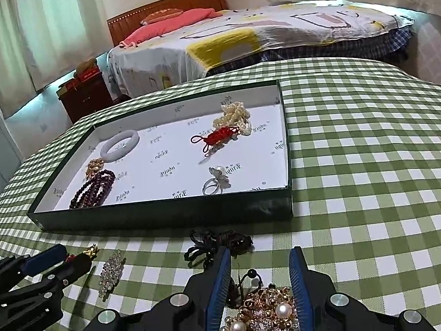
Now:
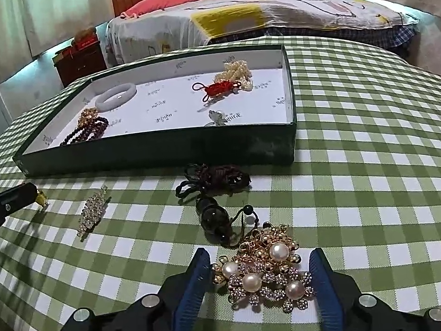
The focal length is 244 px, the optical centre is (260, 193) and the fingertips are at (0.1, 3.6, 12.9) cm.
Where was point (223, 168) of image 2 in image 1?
[226, 232]
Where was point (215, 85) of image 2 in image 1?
[213, 134]
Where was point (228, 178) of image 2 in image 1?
[232, 242]
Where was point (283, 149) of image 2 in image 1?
[283, 204]
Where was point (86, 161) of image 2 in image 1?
[99, 222]
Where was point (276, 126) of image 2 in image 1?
[272, 190]
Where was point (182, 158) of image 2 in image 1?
[188, 217]
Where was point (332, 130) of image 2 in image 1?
[331, 176]
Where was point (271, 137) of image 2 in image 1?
[269, 201]
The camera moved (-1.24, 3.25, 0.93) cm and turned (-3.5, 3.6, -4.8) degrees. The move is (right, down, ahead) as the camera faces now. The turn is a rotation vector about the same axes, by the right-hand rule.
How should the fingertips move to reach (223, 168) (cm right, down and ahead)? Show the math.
Same point in image 1: (226, 232)
Lens distortion: small
Corrected for the turn = (226, 232) rotated by (3.5, -3.6, 4.8) degrees = (208, 214)
Parallax in y = 214 - 168 = 46 px
Pixels from centre = 214 - 193 = 21 px
Depth = (focal length * move down - pixels from centre * move ahead) / parallax = (244 * 3.25 - 21 * 0.93) / 46 = (793 - 19.53) / 46 = 773.47 / 46 = 16.8 cm
Right of the camera = (x - centre x) * depth / focal length = (223 - 260) * 16.8 / 244 = -2.5 cm
Down from the camera = (y - centre y) * depth / focal length = (168 - 193) * 16.8 / 244 = -1.7 cm
Offset = (right, down, depth) - fingertips = (-2.5, -1.7, 16.8) - (0.1, 3.6, 12.9) = (-2.6, -5.3, 3.9) cm
Between the fingers? no
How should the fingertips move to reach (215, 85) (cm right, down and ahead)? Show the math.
Same point in image 1: (213, 134)
Lens distortion: too large to triangulate
Depth by eye ~ 25.3 cm
Right of the camera ~ -5.0 cm
Down from the camera ~ -12.2 cm
Offset = (right, down, depth) - fingertips = (-5.0, -12.2, 25.3) - (0.1, 3.6, 12.9) = (-5.1, -15.8, 12.4) cm
Between the fingers? no
